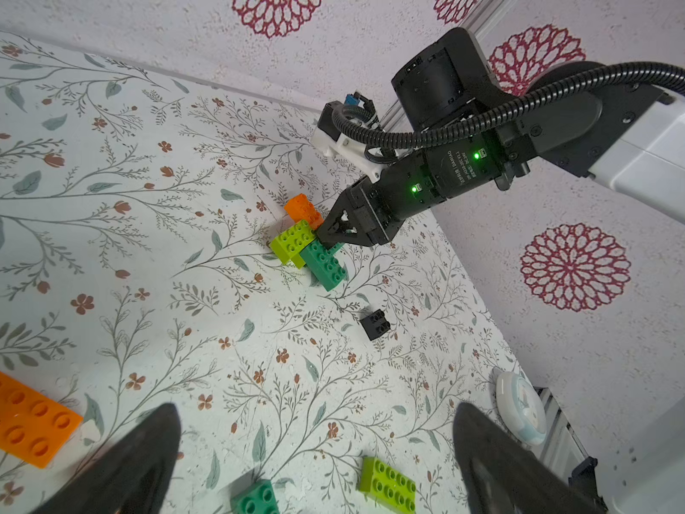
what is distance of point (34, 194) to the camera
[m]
0.249 m.
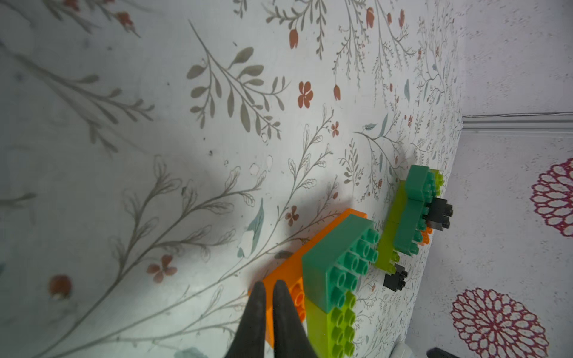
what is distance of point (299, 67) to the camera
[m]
0.121 m.
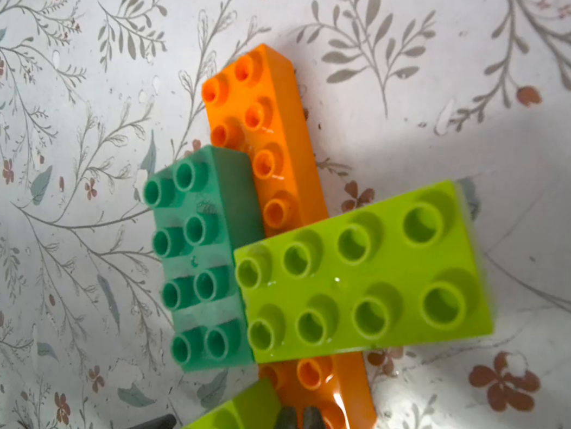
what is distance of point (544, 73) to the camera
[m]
0.099 m.
